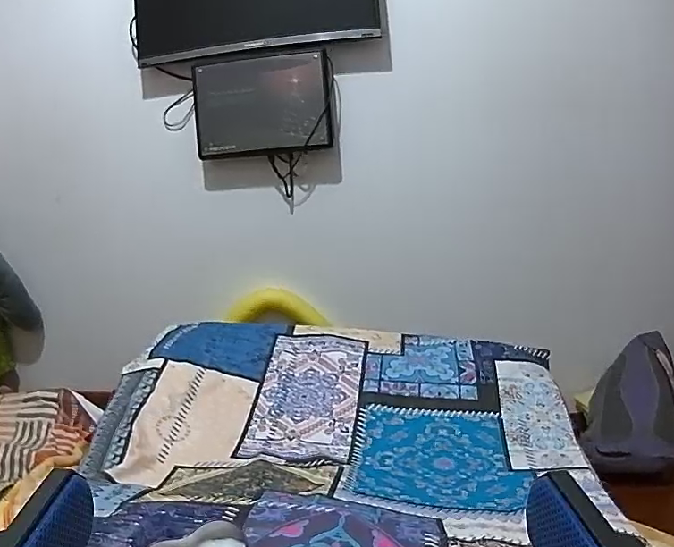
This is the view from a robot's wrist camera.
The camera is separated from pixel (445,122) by five feet.
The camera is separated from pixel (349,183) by five feet.
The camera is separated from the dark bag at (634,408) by five feet.
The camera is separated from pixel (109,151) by five feet.
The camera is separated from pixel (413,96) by five feet.
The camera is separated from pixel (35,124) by five feet.
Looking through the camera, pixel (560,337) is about five feet away.
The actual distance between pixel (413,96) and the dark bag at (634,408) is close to four feet.
